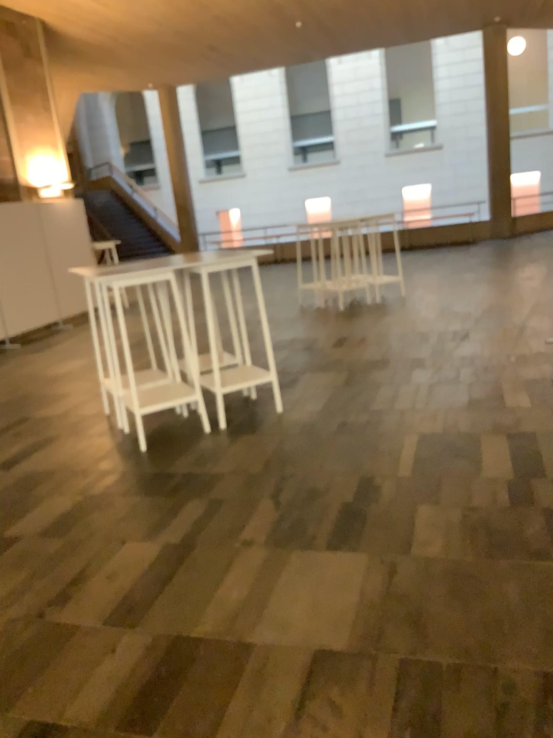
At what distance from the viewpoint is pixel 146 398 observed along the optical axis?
14.6 ft

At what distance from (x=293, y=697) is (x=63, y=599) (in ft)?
3.71

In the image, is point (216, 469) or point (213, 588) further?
point (216, 469)

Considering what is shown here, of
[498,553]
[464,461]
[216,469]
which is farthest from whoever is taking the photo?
[216,469]

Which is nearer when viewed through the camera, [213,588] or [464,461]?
[213,588]

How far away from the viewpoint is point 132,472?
3.77 metres

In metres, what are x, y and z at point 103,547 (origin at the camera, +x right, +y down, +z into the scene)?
(-0.81, 0.88, 2.93)

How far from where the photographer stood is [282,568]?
2602mm

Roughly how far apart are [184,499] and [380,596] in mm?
1353

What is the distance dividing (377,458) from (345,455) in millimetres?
197

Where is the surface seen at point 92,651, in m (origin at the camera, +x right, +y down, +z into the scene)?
(-0.66, 1.04, 2.23)

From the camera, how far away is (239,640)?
2197 millimetres

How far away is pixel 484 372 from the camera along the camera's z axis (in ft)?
15.6

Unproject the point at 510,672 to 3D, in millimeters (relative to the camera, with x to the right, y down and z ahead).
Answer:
(722, 955, 1913)

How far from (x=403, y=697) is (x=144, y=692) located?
825 mm

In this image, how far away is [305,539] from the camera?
2.81 m

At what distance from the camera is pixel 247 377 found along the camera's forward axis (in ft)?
15.0

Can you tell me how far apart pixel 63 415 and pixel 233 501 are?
2.28m

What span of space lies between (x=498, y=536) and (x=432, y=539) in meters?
0.27

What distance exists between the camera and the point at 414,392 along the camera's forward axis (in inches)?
179

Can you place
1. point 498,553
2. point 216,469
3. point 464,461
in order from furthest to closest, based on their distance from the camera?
point 216,469 → point 464,461 → point 498,553

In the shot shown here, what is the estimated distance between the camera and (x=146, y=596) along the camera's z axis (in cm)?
251

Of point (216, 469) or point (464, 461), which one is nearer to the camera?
point (464, 461)
